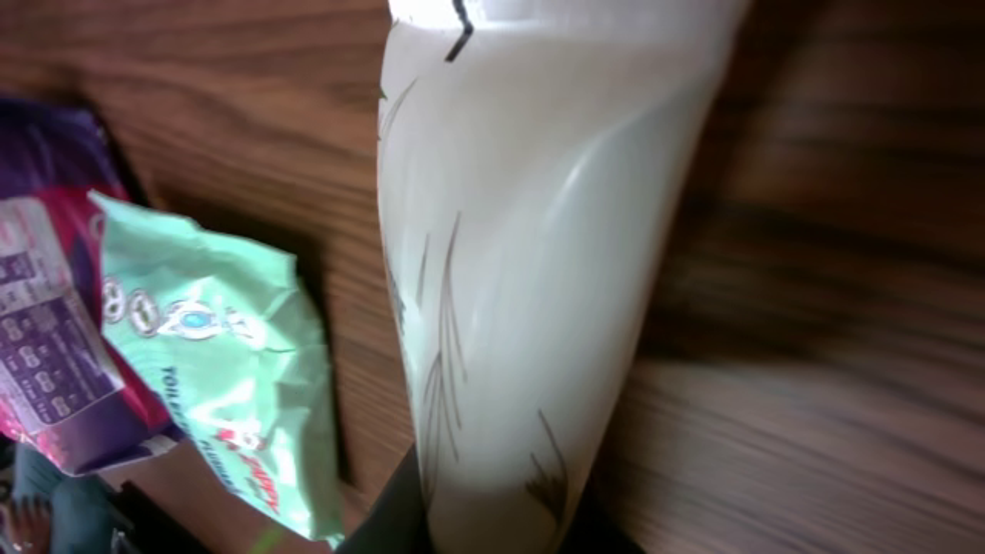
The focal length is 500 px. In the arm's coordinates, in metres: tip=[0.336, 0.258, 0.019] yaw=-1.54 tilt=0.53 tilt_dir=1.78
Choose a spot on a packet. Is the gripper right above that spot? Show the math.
Packet: at (213, 328)
Where the gripper would land: (544, 379)
Offset right in the image ≈ -0.089 m
Offset up in the image ≈ -0.004 m
Image right, in the arm's axes = (cos(yaw), sin(yaw)) = (cos(-1.54), sin(-1.54)) = (0.031, -1.000)
Image up, in the arm's axes = (-sin(yaw), cos(yaw)) = (1.000, 0.031)
Move = offset right × image right + offset up × image up = -0.089 × (0.031, -1.000) + (-0.004) × (1.000, 0.031) = (-0.007, 0.089) m
Target = tip + move = (0.336, 0.258) + (-0.007, 0.089) = (0.329, 0.347) m
Length of the move = √((-0.007)² + 0.089²) = 0.089 m
Lined up (within 0.02 m)? 0.089 ≥ 0.02, so no
